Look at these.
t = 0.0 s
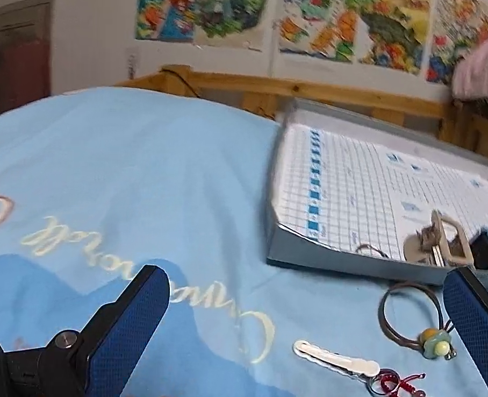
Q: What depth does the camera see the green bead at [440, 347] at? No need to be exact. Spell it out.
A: Nineteen centimetres
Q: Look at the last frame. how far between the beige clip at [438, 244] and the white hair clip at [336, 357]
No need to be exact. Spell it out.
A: Fourteen centimetres
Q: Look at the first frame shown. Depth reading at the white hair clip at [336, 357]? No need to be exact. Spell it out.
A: Nineteen centimetres
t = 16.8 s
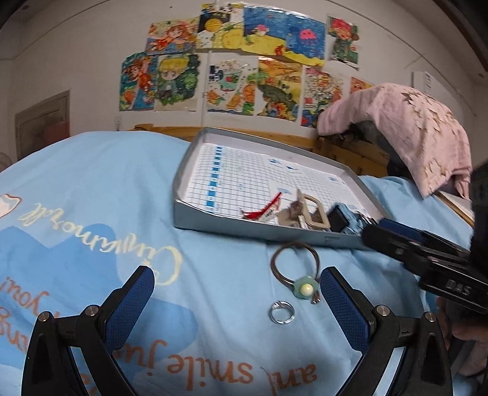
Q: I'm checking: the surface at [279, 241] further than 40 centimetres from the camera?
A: No
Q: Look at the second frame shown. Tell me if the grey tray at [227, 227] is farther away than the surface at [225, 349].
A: Yes
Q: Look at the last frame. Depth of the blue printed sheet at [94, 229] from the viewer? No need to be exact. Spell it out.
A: Fifteen centimetres
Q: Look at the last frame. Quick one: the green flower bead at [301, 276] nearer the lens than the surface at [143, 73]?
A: Yes
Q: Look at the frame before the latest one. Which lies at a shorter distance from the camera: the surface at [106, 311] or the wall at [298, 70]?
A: The surface at [106, 311]
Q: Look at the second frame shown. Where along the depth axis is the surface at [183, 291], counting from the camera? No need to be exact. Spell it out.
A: Fourteen centimetres
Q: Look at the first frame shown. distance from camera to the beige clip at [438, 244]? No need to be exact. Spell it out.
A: Twenty-five centimetres
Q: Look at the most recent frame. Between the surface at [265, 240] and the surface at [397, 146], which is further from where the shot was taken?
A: The surface at [397, 146]
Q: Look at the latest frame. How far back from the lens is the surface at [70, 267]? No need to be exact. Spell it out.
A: Eleven centimetres
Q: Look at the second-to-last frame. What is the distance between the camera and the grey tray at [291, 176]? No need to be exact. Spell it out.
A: Thirty-four centimetres
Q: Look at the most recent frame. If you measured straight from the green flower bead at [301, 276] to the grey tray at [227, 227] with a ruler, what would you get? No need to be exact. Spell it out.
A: Nine centimetres
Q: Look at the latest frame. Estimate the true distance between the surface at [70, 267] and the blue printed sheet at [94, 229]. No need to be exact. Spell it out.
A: Five centimetres
